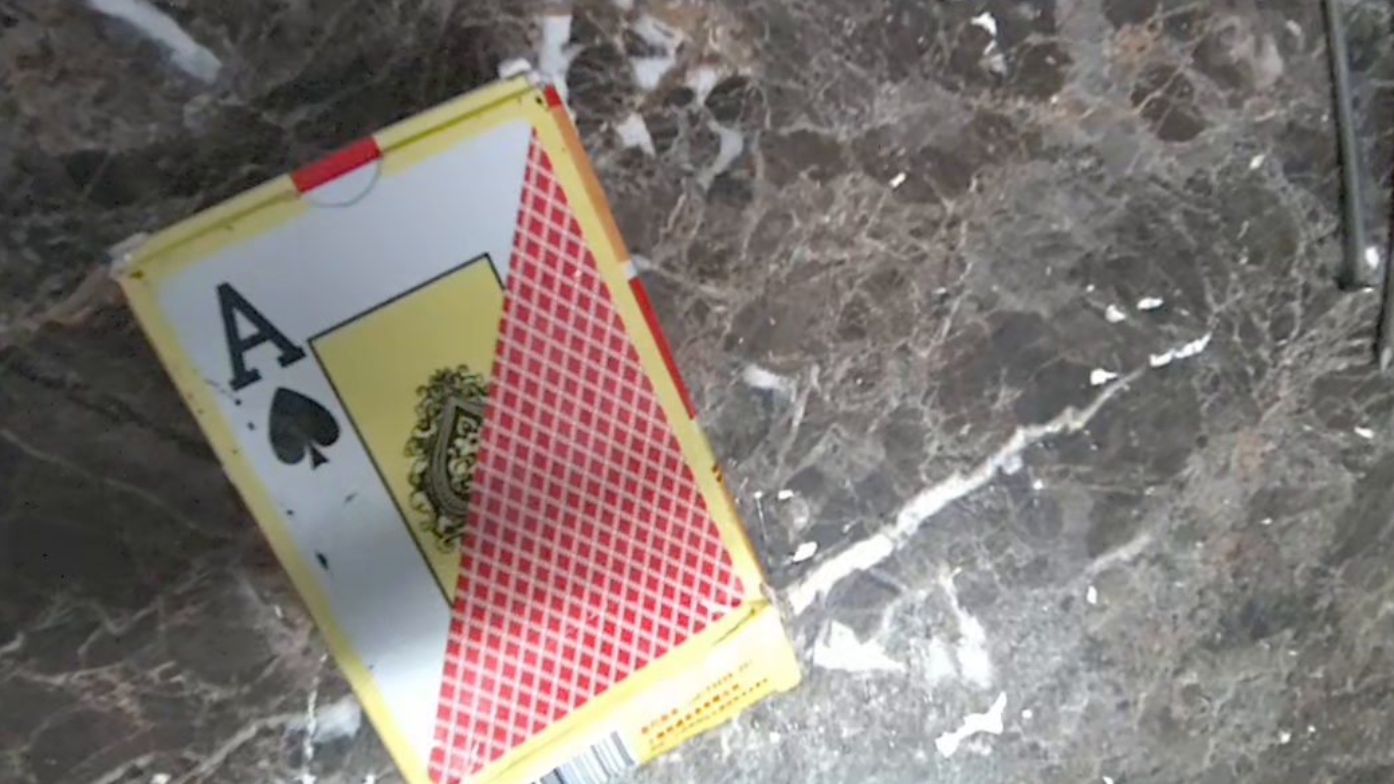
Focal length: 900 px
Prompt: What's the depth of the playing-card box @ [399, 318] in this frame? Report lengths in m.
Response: 0.136 meters.

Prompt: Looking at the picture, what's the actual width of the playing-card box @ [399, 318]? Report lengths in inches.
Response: 2.5 inches.

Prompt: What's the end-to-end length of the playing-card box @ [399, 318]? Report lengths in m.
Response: 0.102 meters.

